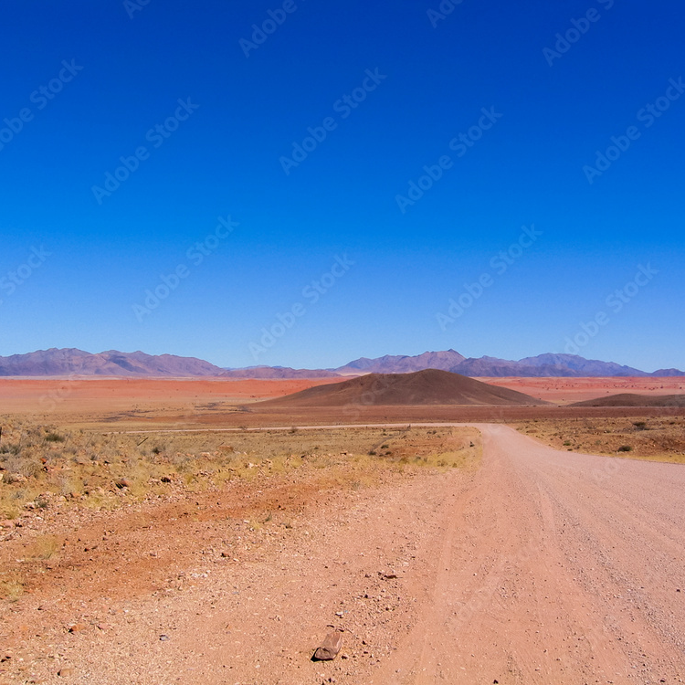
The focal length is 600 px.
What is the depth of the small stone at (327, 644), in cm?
552.9
